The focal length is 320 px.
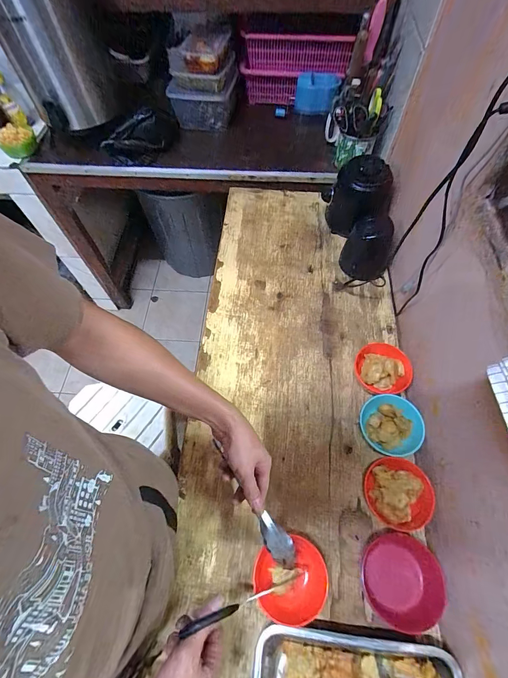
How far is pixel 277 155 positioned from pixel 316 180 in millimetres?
456

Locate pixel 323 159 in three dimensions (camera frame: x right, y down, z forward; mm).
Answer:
(261, -680, 1227)

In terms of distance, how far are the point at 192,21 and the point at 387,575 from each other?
1.415 meters

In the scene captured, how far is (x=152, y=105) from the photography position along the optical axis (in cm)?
106.6

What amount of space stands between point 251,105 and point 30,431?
1.267 m

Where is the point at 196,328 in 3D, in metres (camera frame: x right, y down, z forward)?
(-0.290, -0.055, 1.646)

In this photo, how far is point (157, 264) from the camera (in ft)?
5.699

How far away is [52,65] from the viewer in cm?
82.6

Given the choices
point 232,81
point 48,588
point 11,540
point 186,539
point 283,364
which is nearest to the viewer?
point 11,540

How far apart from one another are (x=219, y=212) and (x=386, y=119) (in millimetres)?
655

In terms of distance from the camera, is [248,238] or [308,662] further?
[248,238]

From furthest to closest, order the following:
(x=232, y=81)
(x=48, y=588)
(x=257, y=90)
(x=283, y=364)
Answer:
1. (x=257, y=90)
2. (x=232, y=81)
3. (x=283, y=364)
4. (x=48, y=588)

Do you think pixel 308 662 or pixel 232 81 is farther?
pixel 232 81

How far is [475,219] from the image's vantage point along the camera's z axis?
471mm

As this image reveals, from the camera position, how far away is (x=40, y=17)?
75.1 cm

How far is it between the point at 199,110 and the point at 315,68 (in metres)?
0.394

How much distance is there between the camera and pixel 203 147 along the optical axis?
112.1 cm

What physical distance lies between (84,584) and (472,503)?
1.538 ft

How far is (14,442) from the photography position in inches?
8.32

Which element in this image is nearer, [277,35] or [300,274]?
[300,274]

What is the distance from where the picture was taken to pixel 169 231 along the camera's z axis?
152.4 centimetres

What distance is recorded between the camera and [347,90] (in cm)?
83.1

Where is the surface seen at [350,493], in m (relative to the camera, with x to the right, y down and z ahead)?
(0.172, 0.276, 0.580)
